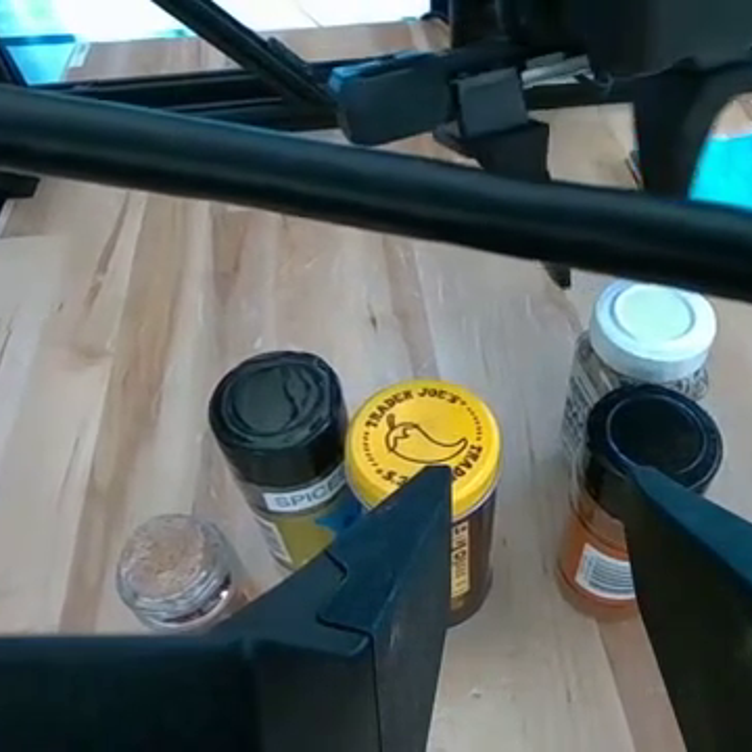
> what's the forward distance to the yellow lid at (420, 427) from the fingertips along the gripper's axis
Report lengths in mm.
100 millimeters.
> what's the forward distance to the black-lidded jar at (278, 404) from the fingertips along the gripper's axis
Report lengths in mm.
110 millimeters.
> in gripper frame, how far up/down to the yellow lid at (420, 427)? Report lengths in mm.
Down 33 millimeters.
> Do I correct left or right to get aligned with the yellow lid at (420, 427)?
Left.
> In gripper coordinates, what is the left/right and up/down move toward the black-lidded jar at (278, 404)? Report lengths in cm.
Left 7.6 centimeters / down 3.0 centimeters.
